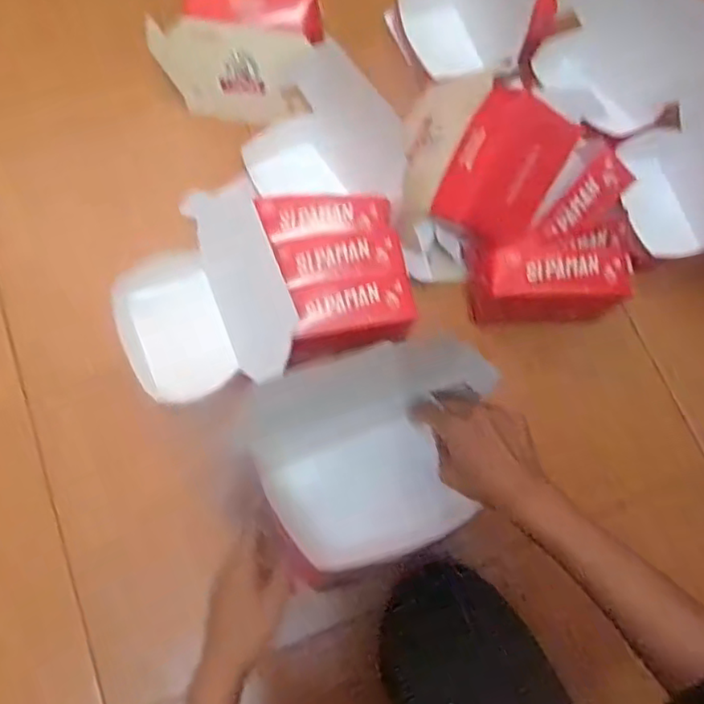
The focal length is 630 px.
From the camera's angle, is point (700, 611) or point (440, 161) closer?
point (700, 611)

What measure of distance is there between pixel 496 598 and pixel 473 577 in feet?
0.112

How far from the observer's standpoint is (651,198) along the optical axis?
99.1 centimetres

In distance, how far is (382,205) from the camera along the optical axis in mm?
780

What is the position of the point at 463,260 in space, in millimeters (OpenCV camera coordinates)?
(154, -126, 867)

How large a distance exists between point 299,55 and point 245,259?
31.1 cm

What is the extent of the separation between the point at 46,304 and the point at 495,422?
0.655 m

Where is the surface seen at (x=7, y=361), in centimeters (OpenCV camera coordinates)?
(-46.0, 1.2, 83.6)

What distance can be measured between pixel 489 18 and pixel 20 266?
2.601 feet

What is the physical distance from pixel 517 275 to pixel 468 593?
0.392 metres

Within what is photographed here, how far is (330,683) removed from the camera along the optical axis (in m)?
0.752

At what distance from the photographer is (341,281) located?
755 mm

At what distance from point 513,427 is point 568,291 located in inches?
10.86

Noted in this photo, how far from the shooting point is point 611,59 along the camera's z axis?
958 millimetres

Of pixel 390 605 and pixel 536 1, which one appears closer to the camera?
pixel 390 605

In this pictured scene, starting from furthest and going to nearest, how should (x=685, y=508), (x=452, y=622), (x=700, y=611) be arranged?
1. (x=685, y=508)
2. (x=452, y=622)
3. (x=700, y=611)

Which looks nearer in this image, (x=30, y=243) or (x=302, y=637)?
(x=302, y=637)

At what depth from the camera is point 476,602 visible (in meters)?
0.749

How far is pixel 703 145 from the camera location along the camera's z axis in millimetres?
878

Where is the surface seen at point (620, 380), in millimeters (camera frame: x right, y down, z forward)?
(378, 40, 883)

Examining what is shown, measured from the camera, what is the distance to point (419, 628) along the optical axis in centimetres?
76.0

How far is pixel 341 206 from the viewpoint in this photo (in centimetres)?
77.3

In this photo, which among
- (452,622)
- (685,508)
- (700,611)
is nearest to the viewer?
(700,611)
